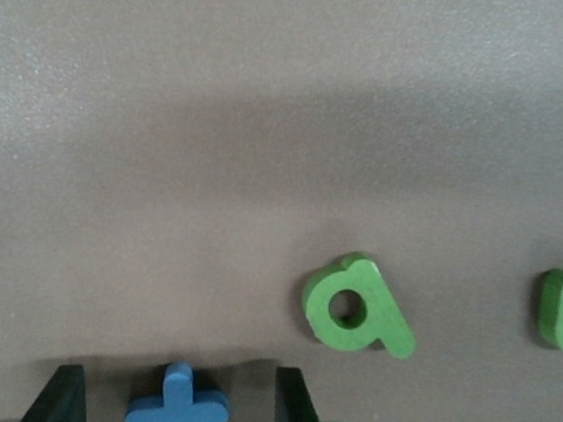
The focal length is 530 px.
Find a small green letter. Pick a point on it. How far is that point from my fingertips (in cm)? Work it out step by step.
Where the fingertips would meet: pixel (177, 412), depth ≈ 16.4 cm
Small green letter: pixel (358, 274), depth ≈ 14.6 cm
Forward = object depth - fingertip depth = 14.6 - 16.4 = -1.8 cm
Right of the fingertips ≈ 5.1 cm
Down from the fingertips ≈ -4.5 cm
Distance = √(forward² + right² + down²) = √((-1.8)² + 5.1² + (-4.5)²) = 7.0 cm
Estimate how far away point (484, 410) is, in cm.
16.1
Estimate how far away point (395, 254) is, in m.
0.153
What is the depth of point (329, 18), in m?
0.141
